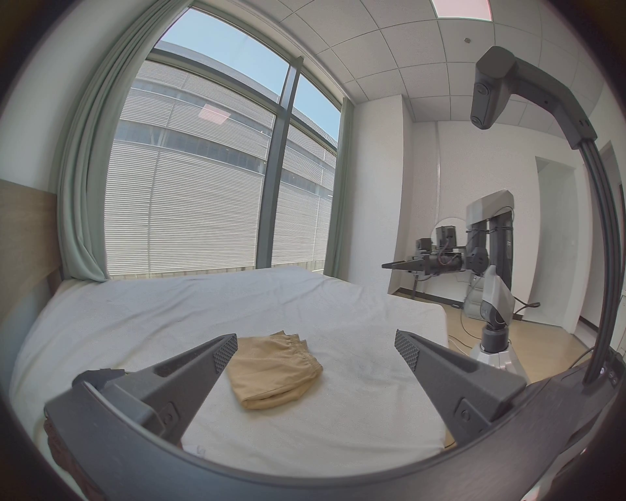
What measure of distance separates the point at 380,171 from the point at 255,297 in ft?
6.864

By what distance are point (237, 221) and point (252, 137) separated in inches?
32.57

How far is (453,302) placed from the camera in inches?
80.58

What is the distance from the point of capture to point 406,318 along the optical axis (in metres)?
0.796

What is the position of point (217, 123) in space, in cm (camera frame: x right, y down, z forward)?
(-80.4, -107.9, 109.8)

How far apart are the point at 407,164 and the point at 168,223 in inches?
107.49

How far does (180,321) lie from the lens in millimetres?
513

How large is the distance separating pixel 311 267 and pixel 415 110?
301.1 centimetres

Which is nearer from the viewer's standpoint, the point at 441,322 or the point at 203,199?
the point at 441,322

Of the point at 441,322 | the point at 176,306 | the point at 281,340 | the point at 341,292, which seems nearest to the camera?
the point at 281,340

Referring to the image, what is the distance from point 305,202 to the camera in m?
1.995

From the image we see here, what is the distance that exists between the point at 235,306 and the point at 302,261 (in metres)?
1.395

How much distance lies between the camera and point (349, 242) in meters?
2.270

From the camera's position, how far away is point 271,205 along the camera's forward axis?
1542 millimetres

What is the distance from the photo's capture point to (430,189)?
2210 mm

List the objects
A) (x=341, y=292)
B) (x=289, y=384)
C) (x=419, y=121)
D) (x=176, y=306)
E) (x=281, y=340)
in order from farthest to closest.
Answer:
(x=419, y=121)
(x=341, y=292)
(x=176, y=306)
(x=281, y=340)
(x=289, y=384)

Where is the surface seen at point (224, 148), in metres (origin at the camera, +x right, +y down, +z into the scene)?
(-0.750, -0.875, 1.207)

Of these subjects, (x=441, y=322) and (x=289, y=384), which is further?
(x=441, y=322)

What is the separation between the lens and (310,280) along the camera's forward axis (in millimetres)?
1345

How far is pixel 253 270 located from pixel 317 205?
1220 mm

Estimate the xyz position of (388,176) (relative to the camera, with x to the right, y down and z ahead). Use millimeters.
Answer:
(973, -952, 1950)

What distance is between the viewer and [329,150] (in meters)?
2.264
